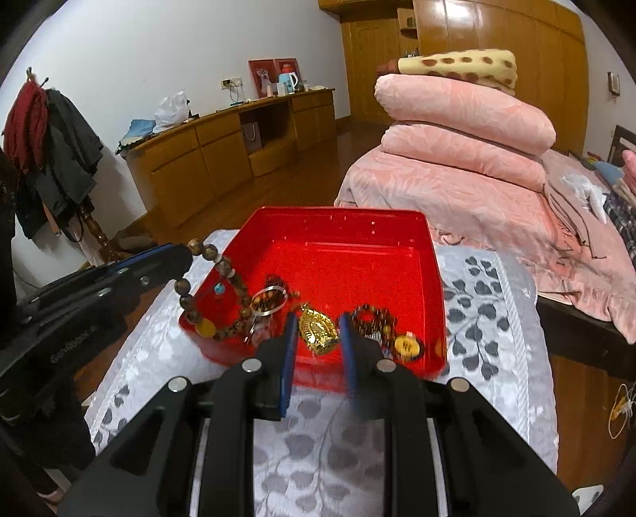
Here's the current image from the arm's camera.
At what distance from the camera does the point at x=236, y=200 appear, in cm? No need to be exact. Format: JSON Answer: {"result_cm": 162}
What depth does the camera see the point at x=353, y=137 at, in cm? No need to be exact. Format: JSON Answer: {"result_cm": 265}
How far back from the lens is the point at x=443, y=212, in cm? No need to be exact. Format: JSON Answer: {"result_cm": 60}
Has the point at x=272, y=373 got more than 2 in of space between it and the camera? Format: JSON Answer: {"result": true}
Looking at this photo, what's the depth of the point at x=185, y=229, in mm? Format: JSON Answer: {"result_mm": 1423}
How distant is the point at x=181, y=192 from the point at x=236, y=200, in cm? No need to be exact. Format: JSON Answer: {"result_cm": 41}
